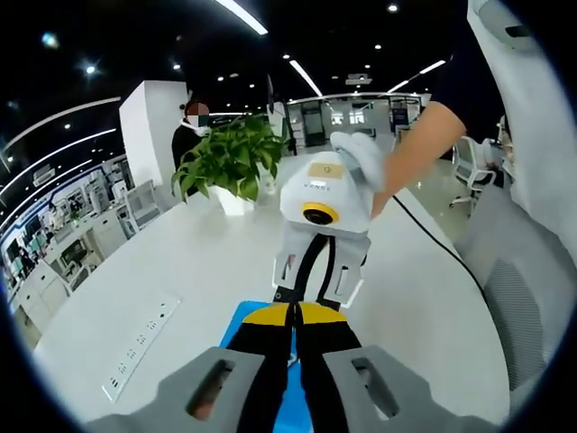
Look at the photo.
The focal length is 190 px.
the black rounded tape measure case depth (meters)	Not found.
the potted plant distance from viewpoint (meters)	0.52
